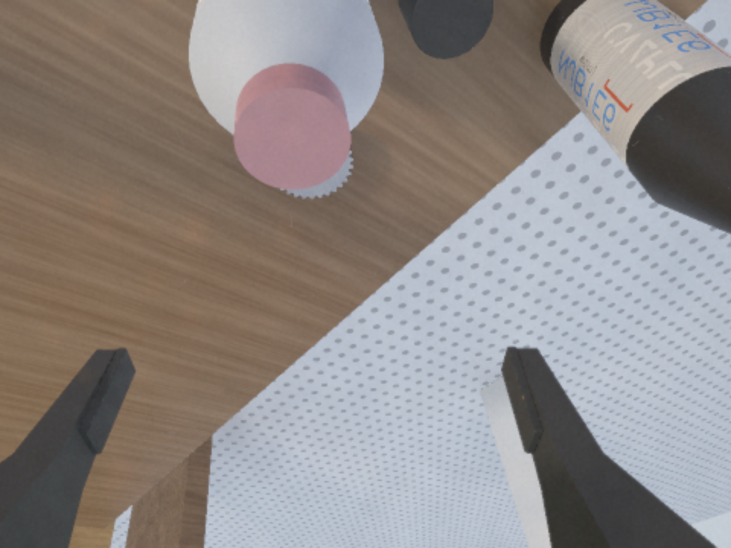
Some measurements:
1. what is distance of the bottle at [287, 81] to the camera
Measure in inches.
4.8 inches
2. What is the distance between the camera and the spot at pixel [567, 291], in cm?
153.9 centimeters
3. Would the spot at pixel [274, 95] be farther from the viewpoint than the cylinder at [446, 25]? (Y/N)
N
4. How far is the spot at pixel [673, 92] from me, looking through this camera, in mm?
182 millimeters
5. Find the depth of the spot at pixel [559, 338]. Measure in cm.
172.7 centimeters
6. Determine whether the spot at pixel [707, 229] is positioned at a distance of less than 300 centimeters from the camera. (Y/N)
Y
